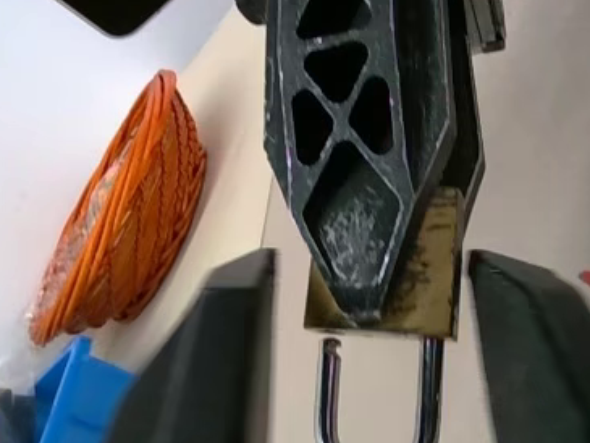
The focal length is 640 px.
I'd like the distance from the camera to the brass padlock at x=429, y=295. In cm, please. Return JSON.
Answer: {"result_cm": 8.8}
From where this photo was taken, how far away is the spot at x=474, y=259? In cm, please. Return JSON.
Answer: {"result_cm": 10.8}
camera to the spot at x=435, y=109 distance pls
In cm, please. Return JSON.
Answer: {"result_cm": 8.8}
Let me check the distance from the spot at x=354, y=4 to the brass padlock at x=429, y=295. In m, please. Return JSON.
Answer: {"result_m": 0.045}
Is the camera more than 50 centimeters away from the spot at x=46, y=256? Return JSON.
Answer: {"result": true}
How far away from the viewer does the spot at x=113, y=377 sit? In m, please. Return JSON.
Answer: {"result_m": 0.436}
